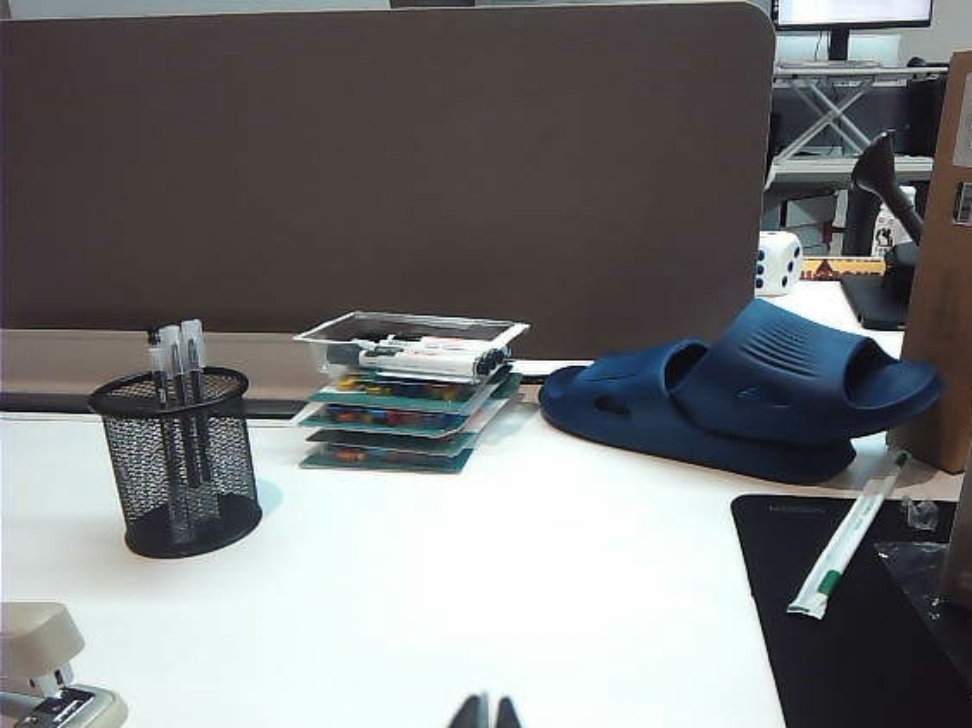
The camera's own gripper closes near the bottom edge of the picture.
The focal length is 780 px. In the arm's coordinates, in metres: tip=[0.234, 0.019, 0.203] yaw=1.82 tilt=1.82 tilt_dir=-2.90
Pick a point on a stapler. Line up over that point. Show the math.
Stapler: pixel (59, 720)
Going straight down, the gripper lands: below the picture
Offset right in the picture ≈ -0.218 m
Offset up in the picture ≈ 0.208 m
Picture right, in the arm's axes = (cos(yaw), sin(yaw)) = (cos(1.82), sin(1.82)) = (-0.247, 0.969)
Picture up, in the arm's axes = (-sin(yaw), cos(yaw)) = (-0.969, -0.247)
Move = offset right * picture right + offset up * picture up = -0.218 * (-0.247, 0.969) + 0.208 * (-0.969, -0.247) = (-0.148, -0.263) m
Goal = tip + move = (0.234, 0.019) + (-0.148, -0.263) = (0.086, -0.244) m
Length of the move = sqrt((-0.148)^2 + (-0.263)^2) = 0.302 m
Lined up before moving (within 0.02 m)? 0.302 >= 0.02, so no
